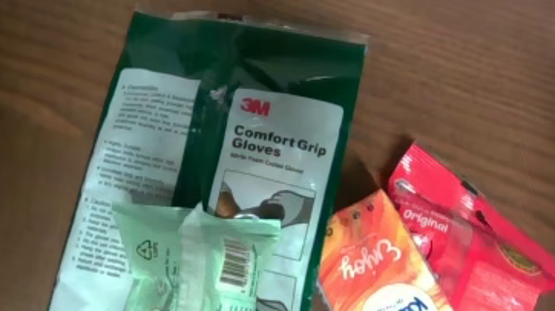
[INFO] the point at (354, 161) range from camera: 31.1 cm
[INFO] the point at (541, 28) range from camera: 37.3 cm
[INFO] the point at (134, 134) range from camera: 27.0 cm
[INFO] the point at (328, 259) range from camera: 25.7 cm
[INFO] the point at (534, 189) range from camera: 33.5 cm
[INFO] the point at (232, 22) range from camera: 29.7 cm
